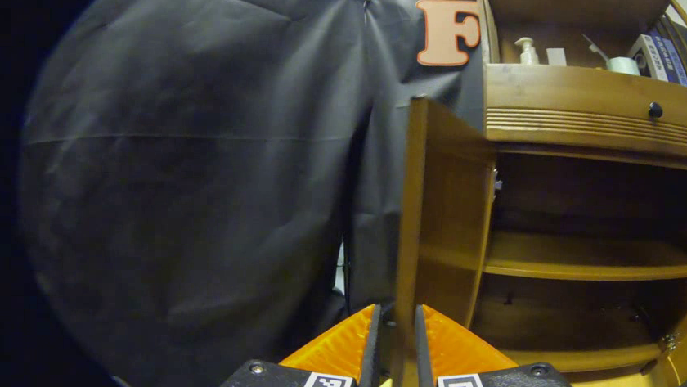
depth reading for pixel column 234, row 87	513 mm
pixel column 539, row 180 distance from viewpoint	501 mm
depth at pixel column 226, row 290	494 mm
